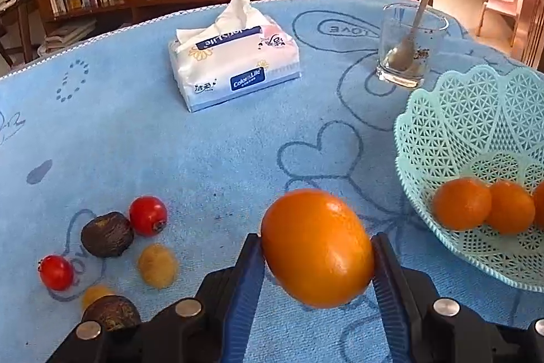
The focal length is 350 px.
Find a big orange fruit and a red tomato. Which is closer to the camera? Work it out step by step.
Big orange fruit: pixel (315, 243), depth ≈ 10.1 cm
Red tomato: pixel (147, 215), depth ≈ 21.9 cm
Depths: 10.1 < 21.9
Closer: big orange fruit
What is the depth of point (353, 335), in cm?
18.0
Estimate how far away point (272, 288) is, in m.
0.203
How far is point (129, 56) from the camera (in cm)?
39.3
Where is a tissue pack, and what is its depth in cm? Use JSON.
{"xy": [244, 53], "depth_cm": 32.6}
